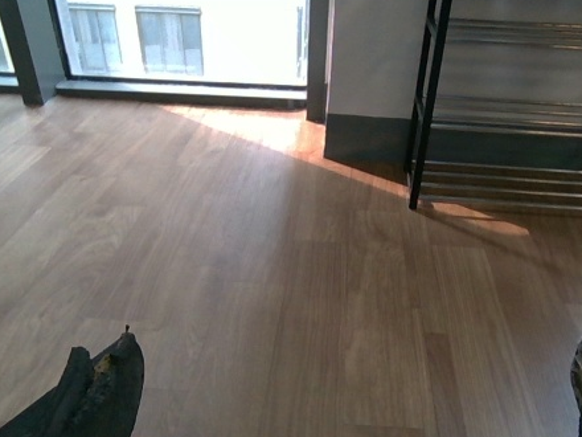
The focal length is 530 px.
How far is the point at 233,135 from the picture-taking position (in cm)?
149.4

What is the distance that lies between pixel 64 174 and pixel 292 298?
723mm

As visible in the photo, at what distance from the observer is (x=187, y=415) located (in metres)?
0.68

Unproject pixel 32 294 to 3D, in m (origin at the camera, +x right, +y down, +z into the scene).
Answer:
(-0.432, 0.128, 0.885)

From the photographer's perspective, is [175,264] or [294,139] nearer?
[175,264]

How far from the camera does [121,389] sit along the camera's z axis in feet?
0.29

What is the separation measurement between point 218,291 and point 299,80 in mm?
1008

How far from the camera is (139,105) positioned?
1.72 meters

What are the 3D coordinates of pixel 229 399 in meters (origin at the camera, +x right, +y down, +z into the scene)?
(-0.082, 0.242, 0.700)

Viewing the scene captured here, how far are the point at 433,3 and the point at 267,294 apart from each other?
2.251ft

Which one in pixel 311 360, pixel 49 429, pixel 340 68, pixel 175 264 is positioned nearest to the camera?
pixel 49 429

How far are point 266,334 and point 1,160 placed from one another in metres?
0.94

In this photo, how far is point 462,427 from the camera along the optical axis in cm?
66.2

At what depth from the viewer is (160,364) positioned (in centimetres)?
75.0

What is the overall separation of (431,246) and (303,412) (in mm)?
459

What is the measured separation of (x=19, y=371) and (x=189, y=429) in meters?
0.27

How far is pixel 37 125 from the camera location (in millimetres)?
1567

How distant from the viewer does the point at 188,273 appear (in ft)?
3.06

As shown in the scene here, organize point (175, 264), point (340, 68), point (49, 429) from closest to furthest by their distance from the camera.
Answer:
point (49, 429) → point (175, 264) → point (340, 68)

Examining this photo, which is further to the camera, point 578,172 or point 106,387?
point 578,172

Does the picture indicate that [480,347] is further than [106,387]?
Yes

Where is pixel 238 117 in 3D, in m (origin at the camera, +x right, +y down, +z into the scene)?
(-0.157, -0.306, 1.624)

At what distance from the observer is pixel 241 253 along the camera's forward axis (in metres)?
0.99
